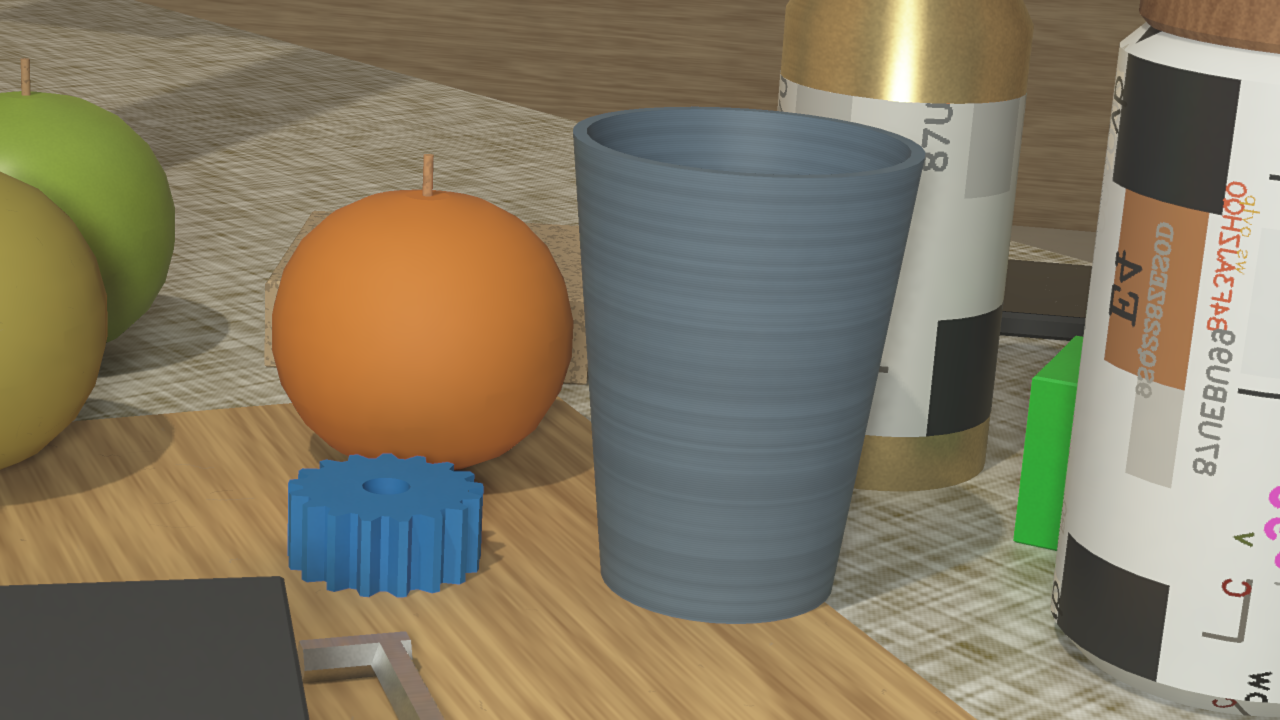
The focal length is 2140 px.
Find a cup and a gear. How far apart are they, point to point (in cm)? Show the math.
Cup: at (734, 345), depth ≈ 43.6 cm
Gear: at (384, 524), depth ≈ 46.3 cm
Gap in the image plane ≈ 8.4 cm
Depth gap = 46.3 - 43.6 = 2.7 cm
Total distance = √(gap in the image plane² + depth gap²) = √(8.4² + 2.7²) = 8.8 cm
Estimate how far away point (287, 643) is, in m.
0.321
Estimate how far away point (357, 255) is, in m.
0.509
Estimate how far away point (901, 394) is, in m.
0.548
